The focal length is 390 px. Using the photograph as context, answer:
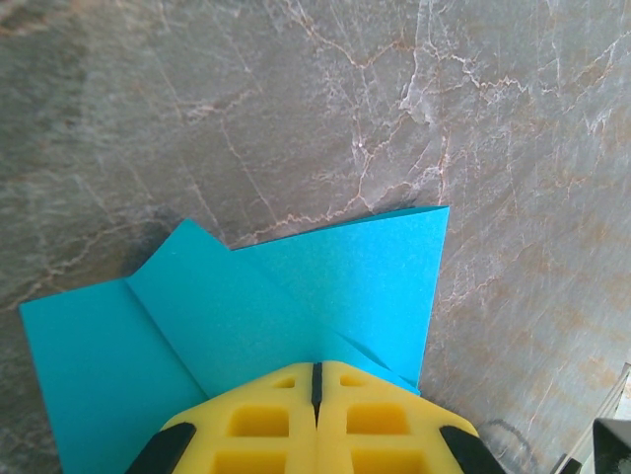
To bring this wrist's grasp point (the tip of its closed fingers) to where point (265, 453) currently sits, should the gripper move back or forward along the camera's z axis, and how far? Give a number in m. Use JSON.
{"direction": "back", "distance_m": 0.036}

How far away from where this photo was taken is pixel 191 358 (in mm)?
69

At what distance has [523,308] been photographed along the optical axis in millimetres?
182

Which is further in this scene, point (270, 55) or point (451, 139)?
point (451, 139)

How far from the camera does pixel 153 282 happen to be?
61 mm

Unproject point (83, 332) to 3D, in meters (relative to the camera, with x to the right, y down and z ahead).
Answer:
(-0.033, 0.014, 0.056)

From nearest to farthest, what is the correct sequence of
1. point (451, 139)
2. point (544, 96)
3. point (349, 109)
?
point (349, 109) → point (451, 139) → point (544, 96)

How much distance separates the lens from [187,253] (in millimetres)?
64

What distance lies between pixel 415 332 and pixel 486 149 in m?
0.060

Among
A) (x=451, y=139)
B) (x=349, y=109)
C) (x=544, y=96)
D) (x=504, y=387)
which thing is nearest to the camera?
(x=349, y=109)

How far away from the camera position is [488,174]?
12.4 centimetres

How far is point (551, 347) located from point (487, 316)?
115mm

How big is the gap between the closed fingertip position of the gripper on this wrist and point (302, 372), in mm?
12

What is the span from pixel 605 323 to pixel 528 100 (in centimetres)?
29.9

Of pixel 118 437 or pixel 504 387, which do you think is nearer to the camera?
pixel 118 437

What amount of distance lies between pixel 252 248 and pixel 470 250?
0.088 meters

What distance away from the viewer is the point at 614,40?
0.163m

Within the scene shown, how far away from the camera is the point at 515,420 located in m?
0.228

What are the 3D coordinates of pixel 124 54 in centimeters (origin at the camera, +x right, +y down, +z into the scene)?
(-2.5, -2.4, 5.1)

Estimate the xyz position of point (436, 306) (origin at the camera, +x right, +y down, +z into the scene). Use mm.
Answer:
(41, 22, 126)

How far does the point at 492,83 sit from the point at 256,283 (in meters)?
0.090

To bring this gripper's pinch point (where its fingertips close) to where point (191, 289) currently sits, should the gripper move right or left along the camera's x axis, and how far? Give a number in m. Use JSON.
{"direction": "left", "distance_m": 0.021}

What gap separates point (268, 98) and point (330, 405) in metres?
0.055

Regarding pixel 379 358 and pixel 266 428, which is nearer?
pixel 266 428

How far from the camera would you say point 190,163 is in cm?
6.1

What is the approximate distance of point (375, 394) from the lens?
7.3cm

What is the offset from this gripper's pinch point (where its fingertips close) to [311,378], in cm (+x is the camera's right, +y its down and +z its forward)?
(-0.1, -0.6, -1.3)
